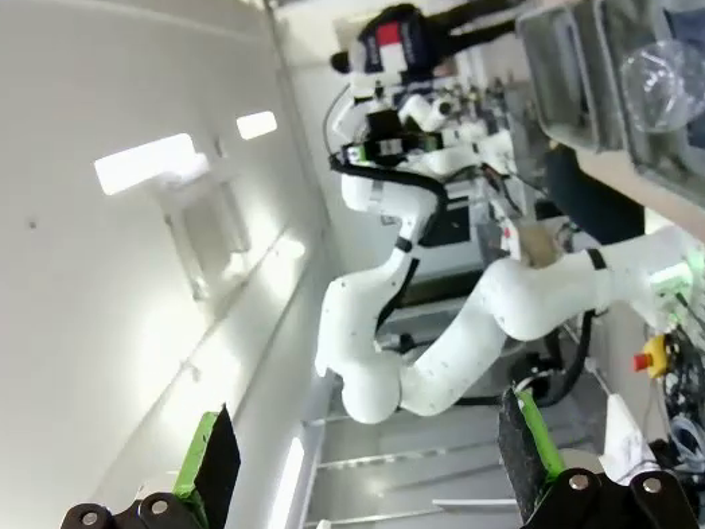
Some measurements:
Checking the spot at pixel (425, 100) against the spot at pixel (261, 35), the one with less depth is the spot at pixel (425, 100).
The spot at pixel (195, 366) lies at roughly 259 cm from the camera.
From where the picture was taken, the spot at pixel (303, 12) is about 552 cm away.
